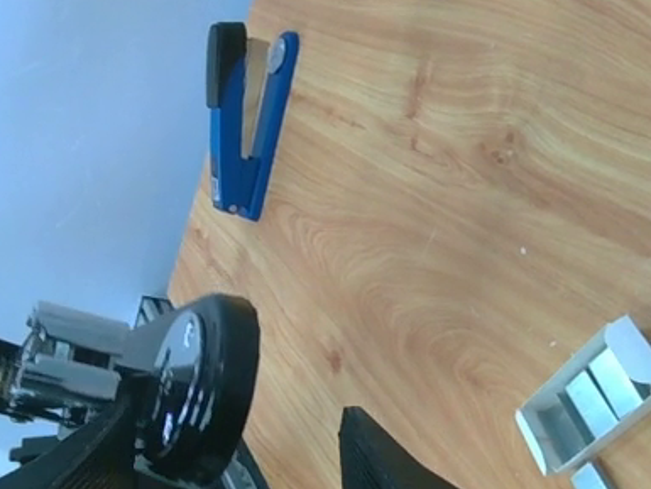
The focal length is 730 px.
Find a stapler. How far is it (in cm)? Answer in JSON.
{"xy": [249, 63], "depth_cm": 57.5}
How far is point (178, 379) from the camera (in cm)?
15.7
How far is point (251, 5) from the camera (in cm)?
68.2
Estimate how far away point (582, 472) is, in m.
0.28
